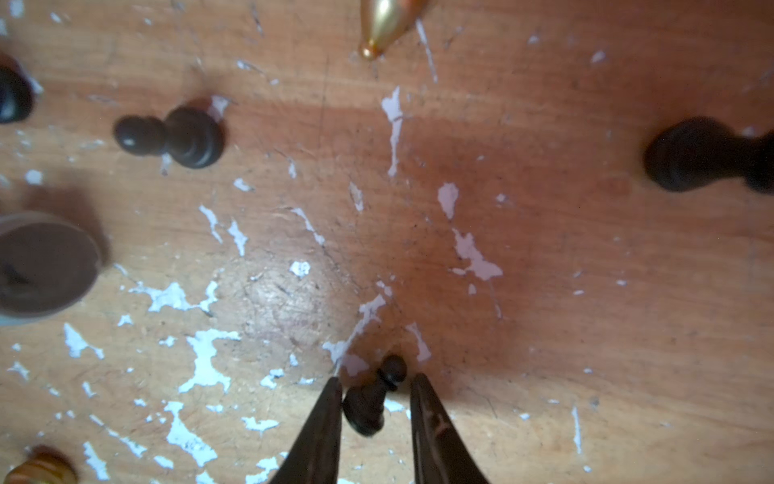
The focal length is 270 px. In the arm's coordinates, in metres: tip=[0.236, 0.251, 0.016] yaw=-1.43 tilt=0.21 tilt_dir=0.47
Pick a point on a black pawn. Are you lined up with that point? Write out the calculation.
Black pawn: at (368, 404)
Spot straight below the gripper: (380, 391)
Offset right in the picture ≈ -0.003 m
Offset up in the picture ≈ 0.000 m
Picture right, in the arm's axes = (cos(yaw), sin(yaw)) = (cos(-1.43), sin(-1.43)) = (0.140, -0.990)
Picture up, in the arm's axes = (-sin(yaw), cos(yaw)) = (0.990, 0.140)
Move = offset right × picture right + offset up × picture up = -0.003 × (0.140, -0.990) + 0.000 × (0.990, 0.140) = (0.000, 0.003) m
Target = tip + move = (0.236, 0.251) + (0.000, 0.003) = (0.236, 0.254) m
Distance to move = √(0.000² + 0.003²) = 0.003 m
Lined up (within 0.02 m)? 0.003 < 0.02, so yes
